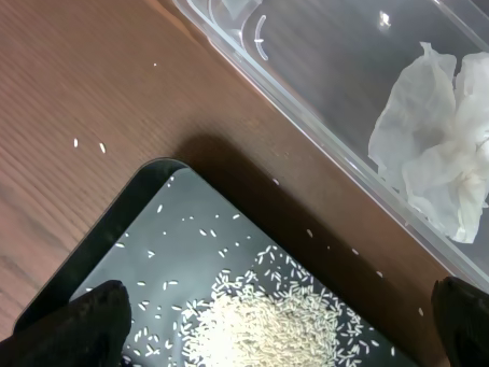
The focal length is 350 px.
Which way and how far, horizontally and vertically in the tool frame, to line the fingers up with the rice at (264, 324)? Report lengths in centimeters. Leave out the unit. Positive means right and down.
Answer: (-1, 15)
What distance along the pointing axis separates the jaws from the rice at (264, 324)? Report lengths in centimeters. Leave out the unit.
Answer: 12
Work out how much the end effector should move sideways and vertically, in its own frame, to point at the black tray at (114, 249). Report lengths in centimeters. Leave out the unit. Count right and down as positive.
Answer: (-13, 10)
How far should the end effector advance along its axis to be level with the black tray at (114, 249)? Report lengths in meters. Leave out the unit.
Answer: 0.15
